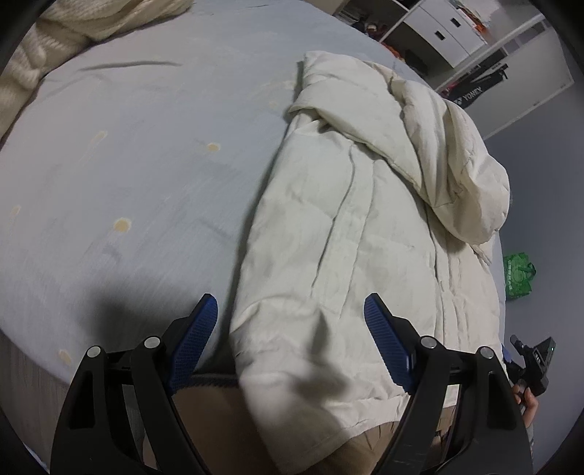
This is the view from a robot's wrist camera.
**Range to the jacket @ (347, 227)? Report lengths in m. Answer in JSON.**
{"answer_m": 0.218}

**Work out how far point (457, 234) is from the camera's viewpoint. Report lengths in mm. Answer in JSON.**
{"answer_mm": 279}

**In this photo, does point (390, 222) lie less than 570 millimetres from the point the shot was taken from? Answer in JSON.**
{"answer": true}

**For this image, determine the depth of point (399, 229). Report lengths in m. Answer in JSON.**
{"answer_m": 0.253}

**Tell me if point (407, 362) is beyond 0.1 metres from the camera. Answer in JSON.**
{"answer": false}

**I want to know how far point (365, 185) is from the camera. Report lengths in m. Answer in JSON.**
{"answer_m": 0.250}

